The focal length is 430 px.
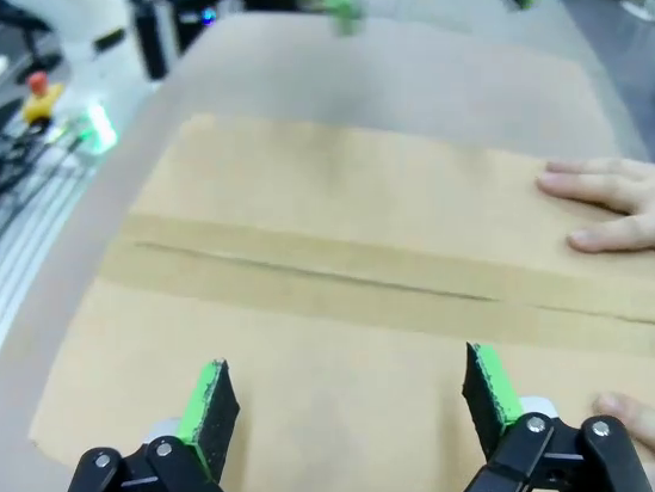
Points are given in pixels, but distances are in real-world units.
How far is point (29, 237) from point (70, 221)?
25.8cm

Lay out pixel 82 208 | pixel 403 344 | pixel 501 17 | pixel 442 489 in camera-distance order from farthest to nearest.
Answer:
pixel 501 17 > pixel 82 208 > pixel 403 344 > pixel 442 489

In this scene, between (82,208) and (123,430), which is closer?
(123,430)

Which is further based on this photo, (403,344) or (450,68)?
(450,68)

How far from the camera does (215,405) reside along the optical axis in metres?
0.118

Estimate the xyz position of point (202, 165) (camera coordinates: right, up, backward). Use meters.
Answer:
(-0.081, 0.052, -0.270)

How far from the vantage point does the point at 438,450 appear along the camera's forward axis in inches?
6.65

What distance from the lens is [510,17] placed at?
2581mm

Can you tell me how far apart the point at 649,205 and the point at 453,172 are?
0.455ft

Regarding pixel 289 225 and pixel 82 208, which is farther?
pixel 82 208

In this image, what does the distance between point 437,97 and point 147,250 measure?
15.88 inches

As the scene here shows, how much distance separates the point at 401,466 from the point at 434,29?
2.146 feet

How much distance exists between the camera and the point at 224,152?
0.278m

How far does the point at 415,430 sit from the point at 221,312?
10.7 cm

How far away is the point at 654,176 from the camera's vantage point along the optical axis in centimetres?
24.7

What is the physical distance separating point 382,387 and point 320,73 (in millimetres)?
447

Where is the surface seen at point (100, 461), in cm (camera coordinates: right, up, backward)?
(-5.6, -5.2, -8.7)

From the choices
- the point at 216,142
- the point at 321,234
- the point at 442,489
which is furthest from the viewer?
the point at 216,142

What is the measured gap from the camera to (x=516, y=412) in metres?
0.098

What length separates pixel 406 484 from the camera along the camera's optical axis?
0.161 metres

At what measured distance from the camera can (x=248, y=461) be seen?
166mm

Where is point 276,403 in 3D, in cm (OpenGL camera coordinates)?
(-2.3, -6.9, -18.2)

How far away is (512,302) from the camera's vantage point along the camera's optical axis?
0.698ft
